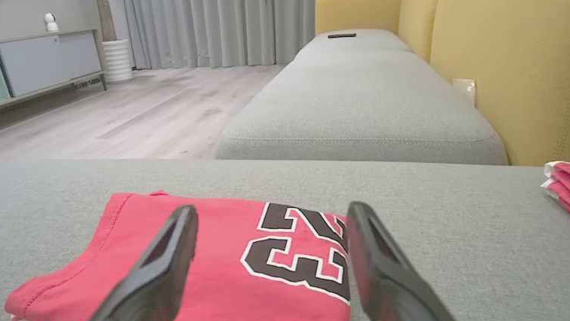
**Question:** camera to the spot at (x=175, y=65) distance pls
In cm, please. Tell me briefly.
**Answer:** The spot at (x=175, y=65) sits 409.6 centimetres from the camera.

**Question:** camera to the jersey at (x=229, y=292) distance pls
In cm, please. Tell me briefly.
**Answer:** The jersey at (x=229, y=292) sits 21.9 centimetres from the camera.

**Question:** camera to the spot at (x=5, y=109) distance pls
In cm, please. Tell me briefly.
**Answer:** The spot at (x=5, y=109) sits 260.9 centimetres from the camera.

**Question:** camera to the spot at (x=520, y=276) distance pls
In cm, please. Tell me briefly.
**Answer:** The spot at (x=520, y=276) sits 26.3 centimetres from the camera.

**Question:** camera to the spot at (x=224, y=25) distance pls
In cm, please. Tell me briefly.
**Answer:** The spot at (x=224, y=25) sits 386.6 centimetres from the camera.

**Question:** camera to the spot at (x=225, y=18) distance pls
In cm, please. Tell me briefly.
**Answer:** The spot at (x=225, y=18) sits 383.5 centimetres from the camera.

